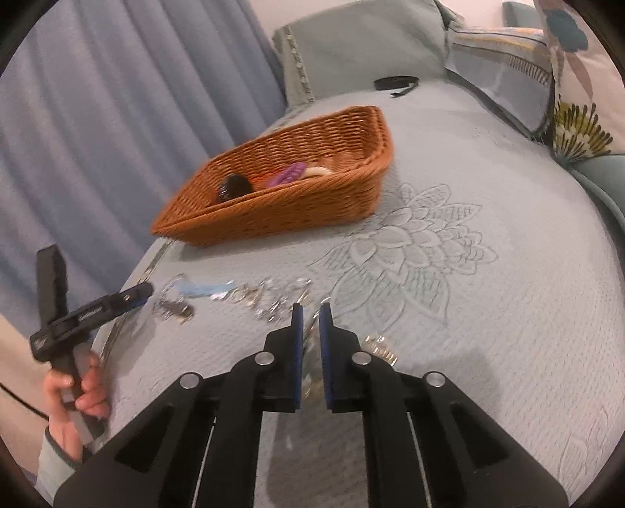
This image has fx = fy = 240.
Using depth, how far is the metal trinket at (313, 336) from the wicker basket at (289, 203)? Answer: I'd say 10.1cm.
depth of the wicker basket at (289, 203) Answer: 18.6cm, roughly.
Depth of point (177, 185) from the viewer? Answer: It's about 62.3cm away.
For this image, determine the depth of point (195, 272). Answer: I'd say 26.3cm.
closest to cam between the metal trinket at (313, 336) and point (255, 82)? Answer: It's the metal trinket at (313, 336).
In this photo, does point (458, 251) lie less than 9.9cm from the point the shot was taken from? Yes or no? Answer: No.
